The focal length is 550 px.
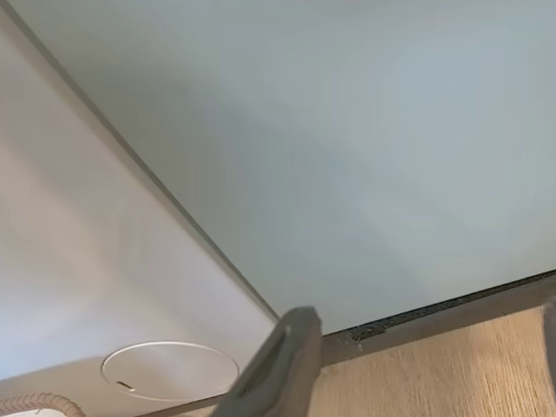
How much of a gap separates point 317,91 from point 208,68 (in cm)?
5.5

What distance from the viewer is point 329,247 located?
39.0 centimetres

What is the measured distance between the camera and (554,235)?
37.7cm

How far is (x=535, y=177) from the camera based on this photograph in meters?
0.34

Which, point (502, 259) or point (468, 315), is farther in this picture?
point (468, 315)

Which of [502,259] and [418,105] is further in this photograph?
[502,259]

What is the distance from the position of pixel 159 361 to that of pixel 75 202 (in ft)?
0.63

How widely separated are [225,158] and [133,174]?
0.05m

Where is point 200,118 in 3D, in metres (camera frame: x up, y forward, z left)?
(0.047, 0.316, 0.039)

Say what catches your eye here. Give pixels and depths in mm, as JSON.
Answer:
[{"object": "pale green cabinet panel", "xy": [446, 73], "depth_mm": 287}]

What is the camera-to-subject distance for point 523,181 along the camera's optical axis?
13.37 inches

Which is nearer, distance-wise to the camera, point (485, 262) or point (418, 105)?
point (418, 105)

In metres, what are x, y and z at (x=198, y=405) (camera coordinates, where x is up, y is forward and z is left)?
(-0.202, 0.585, 0.080)

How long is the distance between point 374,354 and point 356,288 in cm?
13.8

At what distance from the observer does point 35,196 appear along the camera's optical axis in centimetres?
36.1

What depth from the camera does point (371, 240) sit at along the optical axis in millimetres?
385

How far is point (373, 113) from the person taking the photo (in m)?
0.31

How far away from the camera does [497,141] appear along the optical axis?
31.8 cm
